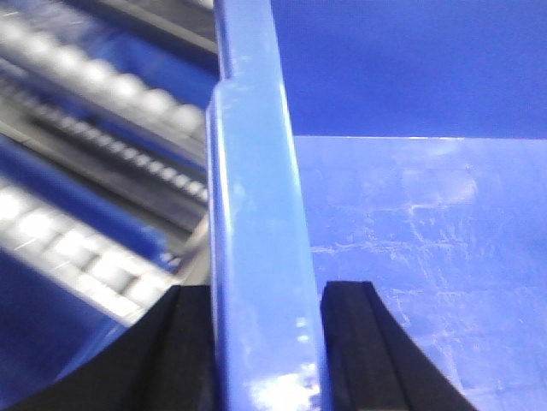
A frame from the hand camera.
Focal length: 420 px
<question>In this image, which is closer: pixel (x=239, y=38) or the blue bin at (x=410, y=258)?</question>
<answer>pixel (x=239, y=38)</answer>
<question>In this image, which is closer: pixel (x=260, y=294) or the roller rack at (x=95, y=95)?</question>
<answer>pixel (x=260, y=294)</answer>
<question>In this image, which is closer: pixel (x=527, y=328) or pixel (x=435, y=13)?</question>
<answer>pixel (x=435, y=13)</answer>
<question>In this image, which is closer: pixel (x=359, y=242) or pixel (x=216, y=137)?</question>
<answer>pixel (x=216, y=137)</answer>
